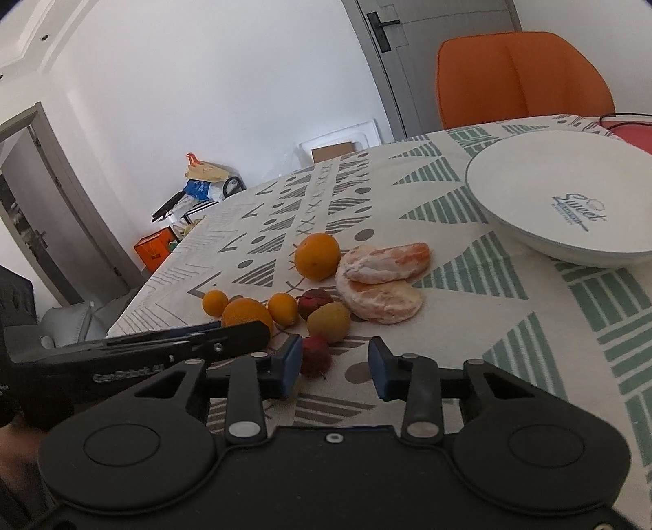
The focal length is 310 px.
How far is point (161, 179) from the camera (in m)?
1.927
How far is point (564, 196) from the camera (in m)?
0.204
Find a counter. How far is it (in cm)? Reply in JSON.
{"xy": [509, 326], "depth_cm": 15.1}
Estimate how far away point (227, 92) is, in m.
1.492
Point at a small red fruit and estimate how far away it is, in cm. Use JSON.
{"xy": [314, 356], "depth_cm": 17.0}
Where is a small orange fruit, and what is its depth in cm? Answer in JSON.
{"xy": [283, 308], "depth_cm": 21.5}
